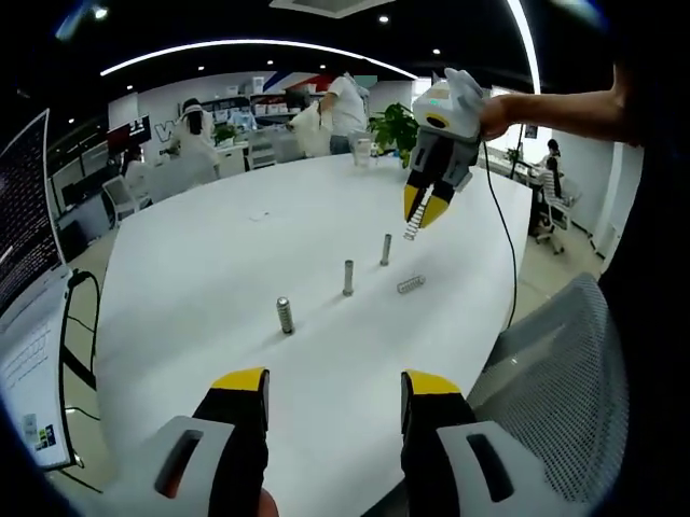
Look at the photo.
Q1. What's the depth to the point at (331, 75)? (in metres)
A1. 4.514 m

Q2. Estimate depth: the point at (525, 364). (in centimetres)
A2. 20.2 cm

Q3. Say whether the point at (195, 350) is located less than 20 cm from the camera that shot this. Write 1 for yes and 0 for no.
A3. 0

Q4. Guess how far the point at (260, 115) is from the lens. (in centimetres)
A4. 429.6 cm

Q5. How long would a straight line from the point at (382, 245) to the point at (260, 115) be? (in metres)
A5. 5.594 m

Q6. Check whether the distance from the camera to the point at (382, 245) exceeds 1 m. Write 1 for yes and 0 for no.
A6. 0

